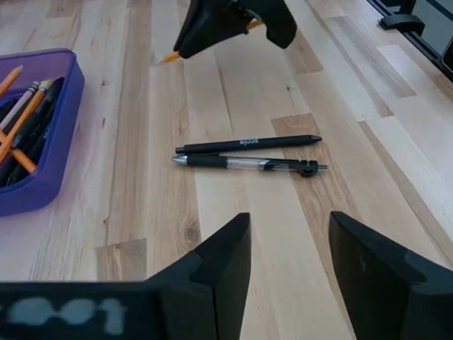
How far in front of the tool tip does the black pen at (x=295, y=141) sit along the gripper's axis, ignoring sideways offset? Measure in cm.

20.1 centimeters more.

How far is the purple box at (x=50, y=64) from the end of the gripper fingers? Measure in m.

Approximately 0.397 meters.

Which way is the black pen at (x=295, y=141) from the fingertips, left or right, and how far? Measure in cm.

Close to 1.9 centimeters right.

